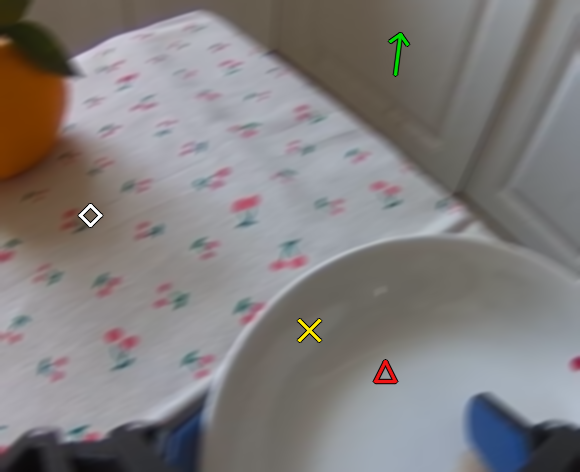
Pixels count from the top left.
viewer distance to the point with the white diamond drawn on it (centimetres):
21.6
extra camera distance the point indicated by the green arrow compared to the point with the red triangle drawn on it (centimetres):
63.7
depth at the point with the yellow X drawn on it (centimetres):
14.7
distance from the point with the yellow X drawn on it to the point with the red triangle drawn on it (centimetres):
3.2
